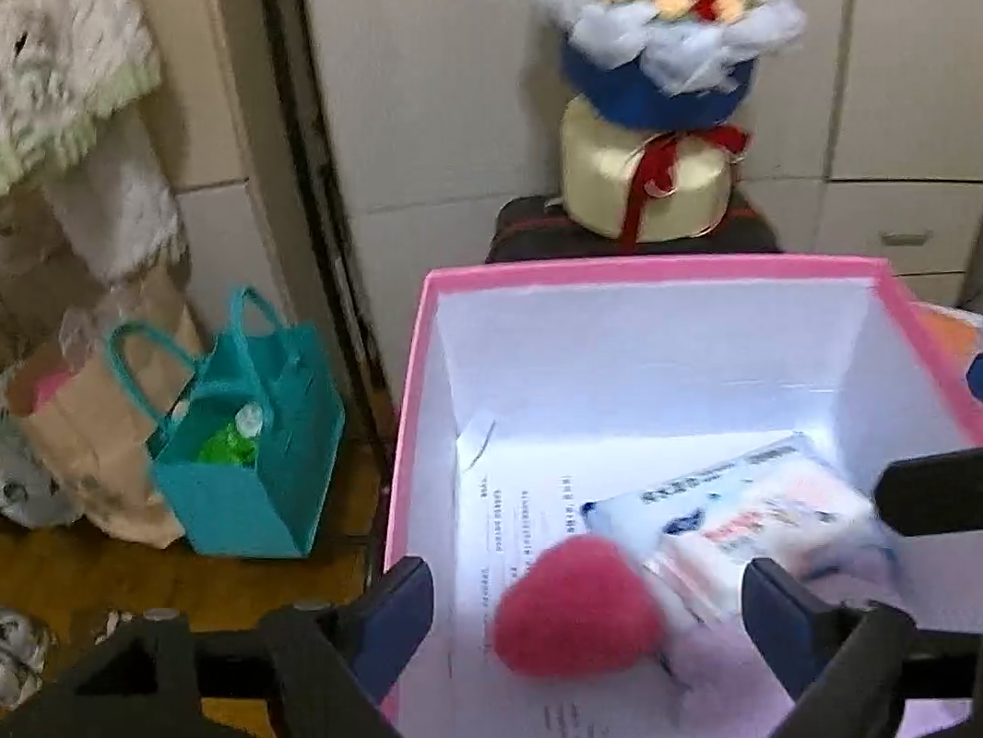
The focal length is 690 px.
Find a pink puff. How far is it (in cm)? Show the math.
Location: (578, 606)
Edge pixels: (508, 667), (640, 575)
Size in pixels = √((640 − 508)² + (667 − 575)²) = 161 px
True size ≈ 6.1 cm
Distance = focal length × true size / size in pixels = 690 × 6.1 / 161 = 26.1 cm
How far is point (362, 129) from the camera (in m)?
0.81
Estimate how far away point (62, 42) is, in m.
0.57
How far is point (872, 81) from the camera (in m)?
0.84
